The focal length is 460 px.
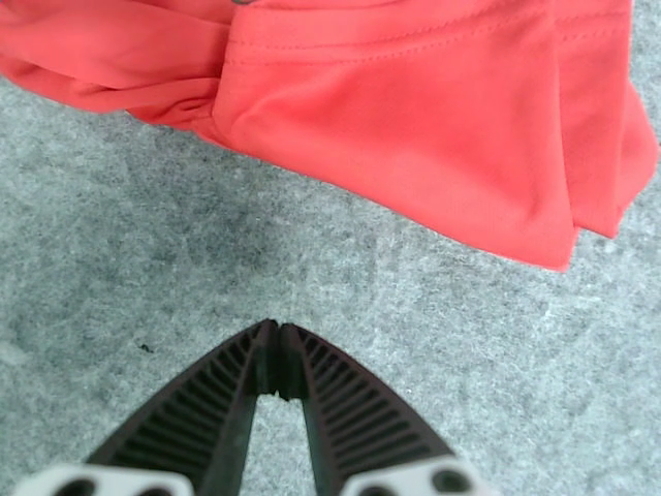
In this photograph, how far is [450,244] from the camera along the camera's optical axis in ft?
0.596

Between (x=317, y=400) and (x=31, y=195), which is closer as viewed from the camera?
(x=317, y=400)

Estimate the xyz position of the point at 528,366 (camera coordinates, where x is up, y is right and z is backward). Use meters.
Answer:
(-0.044, 0.071, -0.175)

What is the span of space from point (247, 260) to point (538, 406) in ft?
0.398

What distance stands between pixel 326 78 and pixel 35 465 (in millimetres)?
169

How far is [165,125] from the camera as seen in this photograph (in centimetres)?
18.6

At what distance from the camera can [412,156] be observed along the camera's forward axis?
0.506 feet

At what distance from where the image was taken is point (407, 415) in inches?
3.55

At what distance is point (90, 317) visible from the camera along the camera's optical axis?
172mm

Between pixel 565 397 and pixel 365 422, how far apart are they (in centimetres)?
11.8

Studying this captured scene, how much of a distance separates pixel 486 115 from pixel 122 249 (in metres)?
0.141

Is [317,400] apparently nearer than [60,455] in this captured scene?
Yes

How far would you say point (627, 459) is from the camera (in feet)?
0.561

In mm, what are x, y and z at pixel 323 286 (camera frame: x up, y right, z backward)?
(-15, -6, -177)

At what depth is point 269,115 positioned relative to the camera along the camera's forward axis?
0.157m

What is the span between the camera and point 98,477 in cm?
7.0

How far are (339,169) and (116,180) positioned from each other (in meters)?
0.090

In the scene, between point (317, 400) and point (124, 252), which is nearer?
point (317, 400)

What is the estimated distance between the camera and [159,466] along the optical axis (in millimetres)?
78

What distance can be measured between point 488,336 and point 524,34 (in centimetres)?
10.9

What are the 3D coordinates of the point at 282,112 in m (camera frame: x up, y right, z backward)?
(0.046, -0.019, -0.157)
